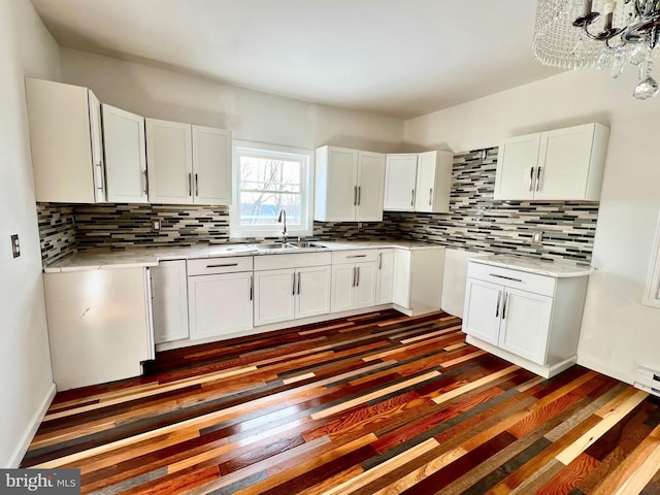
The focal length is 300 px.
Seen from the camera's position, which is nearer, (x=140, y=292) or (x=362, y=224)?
(x=140, y=292)

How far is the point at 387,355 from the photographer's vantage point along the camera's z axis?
9.31 ft

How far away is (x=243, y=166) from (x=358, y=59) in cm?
171

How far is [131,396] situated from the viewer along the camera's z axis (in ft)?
7.08

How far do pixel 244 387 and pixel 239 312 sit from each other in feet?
2.81

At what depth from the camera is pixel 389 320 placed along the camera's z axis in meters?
3.71

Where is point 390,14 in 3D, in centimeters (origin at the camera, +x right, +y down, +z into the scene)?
(40, -155, 202)

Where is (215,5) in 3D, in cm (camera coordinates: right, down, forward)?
(-75, -157, 197)

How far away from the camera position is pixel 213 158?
3061 millimetres

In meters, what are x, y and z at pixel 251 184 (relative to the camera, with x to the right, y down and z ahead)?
(-0.95, -0.76, 3.64)

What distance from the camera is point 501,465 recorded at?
1.66 meters

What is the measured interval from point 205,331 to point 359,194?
2.43 m

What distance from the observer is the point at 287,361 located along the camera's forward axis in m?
2.69

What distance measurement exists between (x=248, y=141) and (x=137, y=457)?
2.98 meters

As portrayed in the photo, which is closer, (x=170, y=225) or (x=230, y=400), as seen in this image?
(x=230, y=400)

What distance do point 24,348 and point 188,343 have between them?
1.27 meters

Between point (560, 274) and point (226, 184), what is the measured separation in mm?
3114

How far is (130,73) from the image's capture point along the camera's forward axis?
288cm

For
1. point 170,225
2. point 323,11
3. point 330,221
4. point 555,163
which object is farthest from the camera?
point 330,221

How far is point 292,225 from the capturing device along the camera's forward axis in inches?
155

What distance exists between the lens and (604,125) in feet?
8.36

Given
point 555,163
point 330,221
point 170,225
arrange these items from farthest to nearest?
point 330,221
point 170,225
point 555,163

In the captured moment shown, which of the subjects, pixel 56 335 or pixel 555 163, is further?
pixel 555 163
